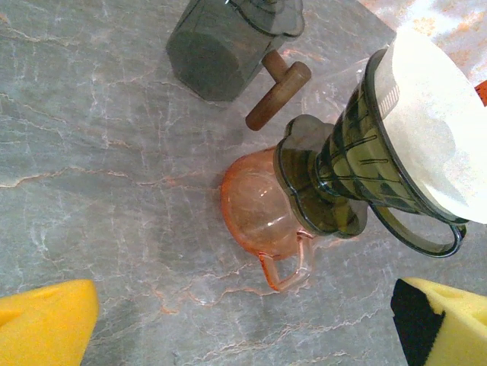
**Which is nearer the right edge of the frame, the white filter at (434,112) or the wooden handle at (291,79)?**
the white filter

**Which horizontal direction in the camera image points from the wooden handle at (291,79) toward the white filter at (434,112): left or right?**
right

